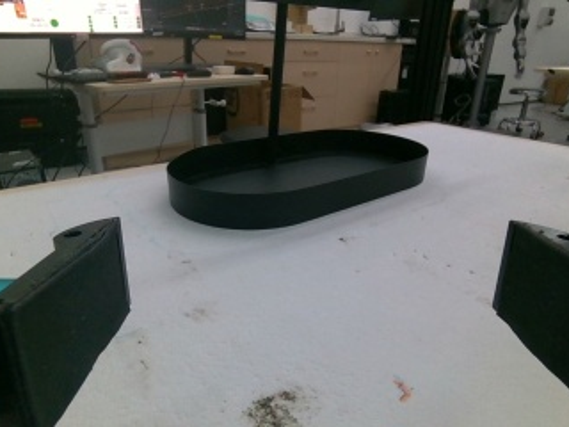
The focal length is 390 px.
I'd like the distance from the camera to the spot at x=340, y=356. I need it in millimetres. 189 mm
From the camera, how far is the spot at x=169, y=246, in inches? 11.3 in
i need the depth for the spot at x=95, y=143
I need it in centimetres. 149.1 cm
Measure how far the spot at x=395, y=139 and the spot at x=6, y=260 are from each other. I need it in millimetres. 438 mm
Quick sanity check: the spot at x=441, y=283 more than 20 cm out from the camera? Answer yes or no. yes
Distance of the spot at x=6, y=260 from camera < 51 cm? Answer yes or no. yes
